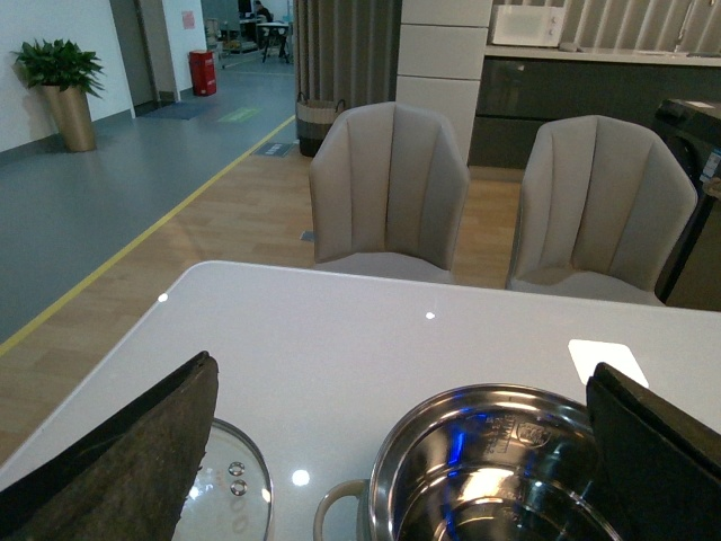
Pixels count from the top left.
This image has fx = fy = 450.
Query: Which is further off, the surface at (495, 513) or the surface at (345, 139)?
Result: The surface at (345, 139).
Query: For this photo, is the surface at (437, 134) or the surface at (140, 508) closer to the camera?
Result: It looks like the surface at (140, 508) is nearer.
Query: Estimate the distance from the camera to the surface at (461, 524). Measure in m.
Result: Somewhere near 0.393 m.
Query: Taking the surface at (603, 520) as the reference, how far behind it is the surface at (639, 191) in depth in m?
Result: I'd say 0.929 m.
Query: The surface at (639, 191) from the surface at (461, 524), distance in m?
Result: Straight line: 1.252 m.
